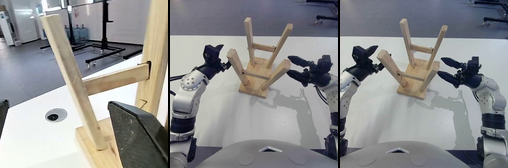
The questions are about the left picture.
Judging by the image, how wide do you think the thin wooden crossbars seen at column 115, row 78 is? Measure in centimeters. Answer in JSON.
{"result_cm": 2.1}

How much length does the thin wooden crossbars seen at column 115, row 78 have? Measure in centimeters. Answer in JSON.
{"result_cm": 9.1}

